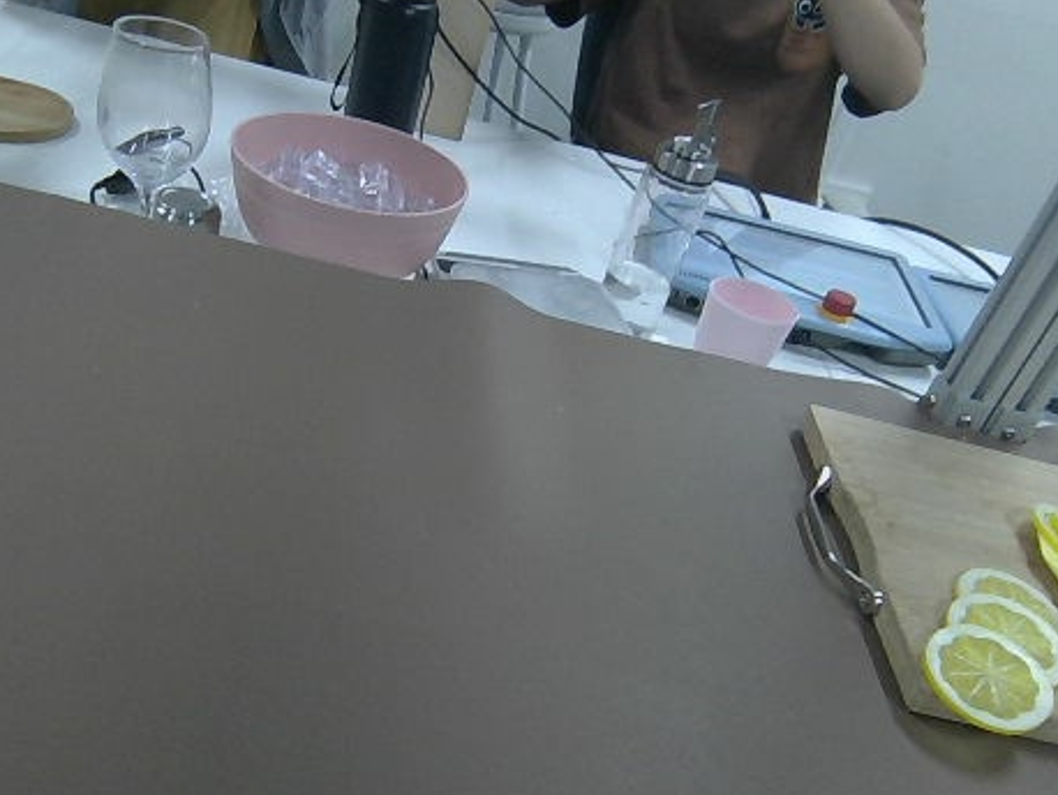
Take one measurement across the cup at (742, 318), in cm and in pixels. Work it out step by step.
Real size ~ 6.9 cm
Opposite edges: (704, 309), (789, 330)
Size in pixels = sqrt((789 - 704)**2 + (330 - 309)**2) = 88 px
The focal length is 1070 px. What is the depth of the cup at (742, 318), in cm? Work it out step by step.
Depth = focal length * real size / size in pixels = 1070 * 6.9 / 88 = 83.9 cm
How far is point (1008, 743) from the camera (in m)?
0.49
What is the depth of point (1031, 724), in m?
0.47
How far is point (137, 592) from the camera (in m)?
0.44
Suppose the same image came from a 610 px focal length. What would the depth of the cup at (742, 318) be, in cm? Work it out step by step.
Depth = focal length * real size / size in pixels = 610 * 6.9 / 88 = 47.8 cm
